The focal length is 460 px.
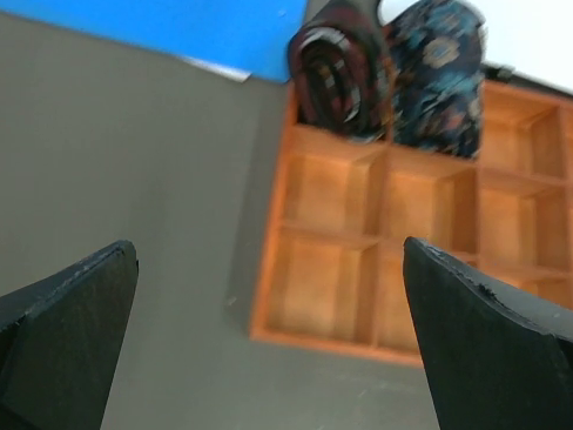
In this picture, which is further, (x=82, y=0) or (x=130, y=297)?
(x=82, y=0)

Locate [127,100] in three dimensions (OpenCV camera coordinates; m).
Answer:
(-0.147, -0.105, 0.411)

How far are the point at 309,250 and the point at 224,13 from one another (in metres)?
0.253

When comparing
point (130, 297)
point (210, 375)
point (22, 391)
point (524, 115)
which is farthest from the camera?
point (524, 115)

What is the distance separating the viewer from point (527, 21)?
1.455 feet

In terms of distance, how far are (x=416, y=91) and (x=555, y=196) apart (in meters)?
0.169

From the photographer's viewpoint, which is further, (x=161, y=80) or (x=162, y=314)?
(x=161, y=80)

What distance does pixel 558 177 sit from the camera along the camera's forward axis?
0.431 meters

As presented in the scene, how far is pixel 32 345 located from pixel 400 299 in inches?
13.93

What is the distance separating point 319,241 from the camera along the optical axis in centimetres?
39.8

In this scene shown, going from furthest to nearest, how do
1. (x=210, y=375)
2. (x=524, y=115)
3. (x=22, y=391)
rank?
(x=524, y=115)
(x=210, y=375)
(x=22, y=391)

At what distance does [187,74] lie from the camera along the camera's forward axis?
0.429 m

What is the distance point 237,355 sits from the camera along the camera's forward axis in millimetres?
368

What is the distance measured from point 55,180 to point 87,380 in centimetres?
31.4

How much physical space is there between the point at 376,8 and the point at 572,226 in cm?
27.8

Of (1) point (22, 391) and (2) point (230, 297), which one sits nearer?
(1) point (22, 391)

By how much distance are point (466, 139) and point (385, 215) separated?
0.094 metres

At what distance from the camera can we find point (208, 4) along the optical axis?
45.0 cm

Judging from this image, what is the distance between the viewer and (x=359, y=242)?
1.268 feet

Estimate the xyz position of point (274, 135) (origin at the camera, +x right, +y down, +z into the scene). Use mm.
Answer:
(-12, -75, 428)

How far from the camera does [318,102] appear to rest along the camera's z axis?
1.215 ft

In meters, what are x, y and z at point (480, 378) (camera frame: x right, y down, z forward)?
(0.040, 0.034, 0.098)

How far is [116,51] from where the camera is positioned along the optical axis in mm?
423
